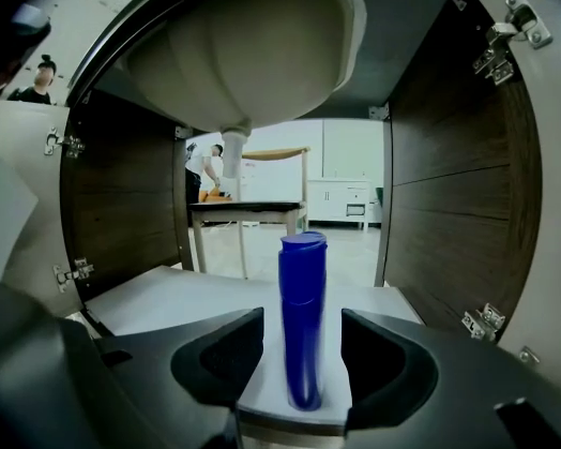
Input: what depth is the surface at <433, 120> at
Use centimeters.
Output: 17.2
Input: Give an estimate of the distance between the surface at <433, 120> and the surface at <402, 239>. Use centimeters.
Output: 26.1
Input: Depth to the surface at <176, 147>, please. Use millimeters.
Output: 537
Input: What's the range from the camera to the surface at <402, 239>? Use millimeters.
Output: 315
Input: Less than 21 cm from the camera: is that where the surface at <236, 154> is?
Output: nope
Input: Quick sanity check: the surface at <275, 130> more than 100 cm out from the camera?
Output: yep
